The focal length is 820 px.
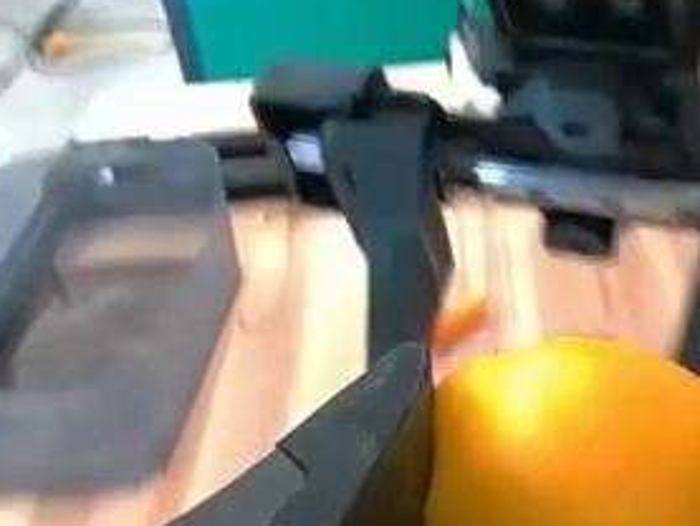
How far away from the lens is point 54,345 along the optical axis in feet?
1.704

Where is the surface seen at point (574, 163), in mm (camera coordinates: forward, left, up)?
(209, -59, 26)

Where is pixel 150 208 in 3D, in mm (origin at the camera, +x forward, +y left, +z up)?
(578, 129, 37)

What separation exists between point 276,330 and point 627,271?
210mm

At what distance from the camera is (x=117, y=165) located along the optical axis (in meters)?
0.579

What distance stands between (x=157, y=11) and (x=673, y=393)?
11.423ft

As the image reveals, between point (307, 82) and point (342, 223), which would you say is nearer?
point (307, 82)

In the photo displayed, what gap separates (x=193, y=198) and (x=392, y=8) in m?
0.980

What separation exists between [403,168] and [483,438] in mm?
124

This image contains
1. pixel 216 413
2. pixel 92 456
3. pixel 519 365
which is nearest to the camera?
pixel 519 365

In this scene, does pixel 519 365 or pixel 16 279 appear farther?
pixel 16 279

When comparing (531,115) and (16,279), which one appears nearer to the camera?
(531,115)

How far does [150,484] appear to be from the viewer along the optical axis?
1.403ft

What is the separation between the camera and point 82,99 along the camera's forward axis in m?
2.841

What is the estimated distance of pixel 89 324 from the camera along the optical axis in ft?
1.734

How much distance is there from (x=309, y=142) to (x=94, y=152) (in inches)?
15.14

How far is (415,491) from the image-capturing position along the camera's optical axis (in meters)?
0.091

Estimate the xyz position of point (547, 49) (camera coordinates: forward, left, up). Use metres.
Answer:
(0.204, -0.051, 0.055)

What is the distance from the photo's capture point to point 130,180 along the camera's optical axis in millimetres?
580

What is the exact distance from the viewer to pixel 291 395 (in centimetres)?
45.3

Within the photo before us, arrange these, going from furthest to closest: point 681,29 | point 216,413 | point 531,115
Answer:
point 216,413, point 531,115, point 681,29

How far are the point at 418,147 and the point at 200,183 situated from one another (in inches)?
13.32

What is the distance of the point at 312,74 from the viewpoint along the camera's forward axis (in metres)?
0.227
